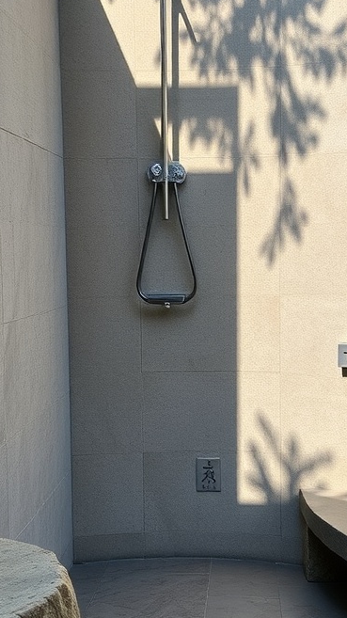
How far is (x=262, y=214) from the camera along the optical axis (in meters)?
3.52

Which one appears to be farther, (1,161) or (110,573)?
(110,573)

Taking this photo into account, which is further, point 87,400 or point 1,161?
point 87,400

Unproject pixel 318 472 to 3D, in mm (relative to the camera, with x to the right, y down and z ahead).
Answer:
(613, 693, 3488)

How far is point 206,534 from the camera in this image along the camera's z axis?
142 inches

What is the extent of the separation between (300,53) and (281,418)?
1521 millimetres

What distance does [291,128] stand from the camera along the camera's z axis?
3.47 metres

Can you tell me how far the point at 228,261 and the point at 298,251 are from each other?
299 millimetres

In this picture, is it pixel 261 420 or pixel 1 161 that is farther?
pixel 261 420

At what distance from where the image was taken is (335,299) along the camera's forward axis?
3.42m

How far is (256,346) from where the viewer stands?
355cm

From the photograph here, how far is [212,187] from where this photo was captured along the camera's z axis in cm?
355

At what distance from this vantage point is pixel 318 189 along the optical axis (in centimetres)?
344

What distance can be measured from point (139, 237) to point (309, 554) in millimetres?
1491

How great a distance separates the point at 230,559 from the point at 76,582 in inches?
26.9

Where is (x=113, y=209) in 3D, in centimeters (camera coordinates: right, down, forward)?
(-25, -42, 357)

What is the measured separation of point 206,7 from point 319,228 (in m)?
1.03

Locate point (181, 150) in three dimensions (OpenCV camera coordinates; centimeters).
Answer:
(4, -67, 354)

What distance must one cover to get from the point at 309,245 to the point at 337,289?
215 millimetres

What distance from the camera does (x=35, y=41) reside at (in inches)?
120

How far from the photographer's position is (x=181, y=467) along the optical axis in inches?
142
